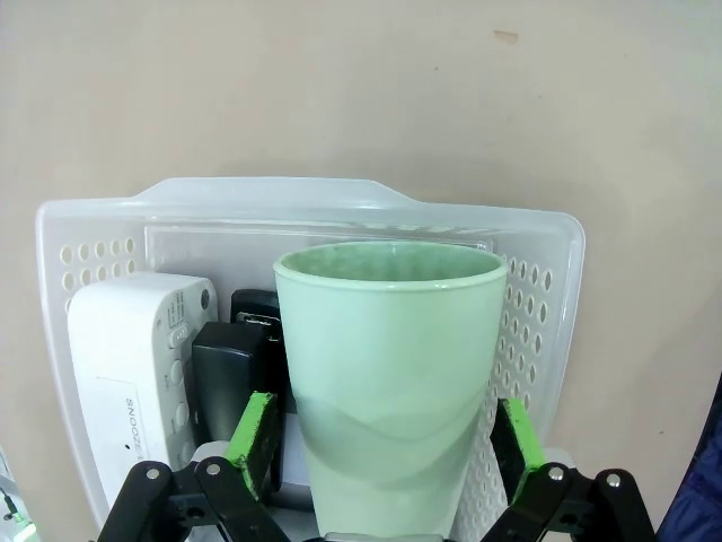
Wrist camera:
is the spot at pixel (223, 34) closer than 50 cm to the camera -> Yes
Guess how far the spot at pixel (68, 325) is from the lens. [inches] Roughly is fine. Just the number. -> 6
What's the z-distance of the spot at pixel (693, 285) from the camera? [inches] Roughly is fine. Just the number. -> 8
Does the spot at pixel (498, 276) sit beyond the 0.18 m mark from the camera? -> No
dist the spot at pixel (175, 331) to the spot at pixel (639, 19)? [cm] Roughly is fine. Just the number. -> 31
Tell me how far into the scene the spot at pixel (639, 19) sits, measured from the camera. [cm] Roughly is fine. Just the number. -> 17
